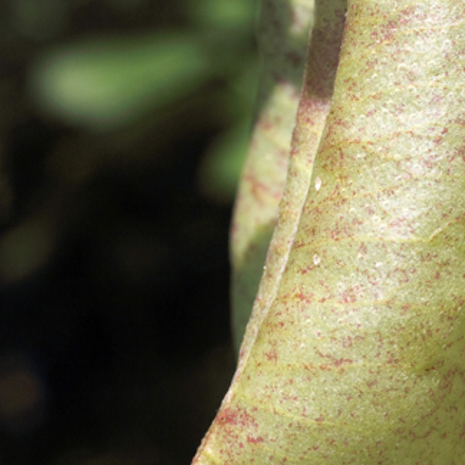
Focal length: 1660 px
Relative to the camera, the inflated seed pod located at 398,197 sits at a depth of 95 millimetres.
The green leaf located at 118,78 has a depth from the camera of 168 millimetres.
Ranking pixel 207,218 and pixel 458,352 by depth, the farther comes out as pixel 207,218.
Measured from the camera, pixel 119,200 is 199 millimetres away.
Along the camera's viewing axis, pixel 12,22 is 183 millimetres out.
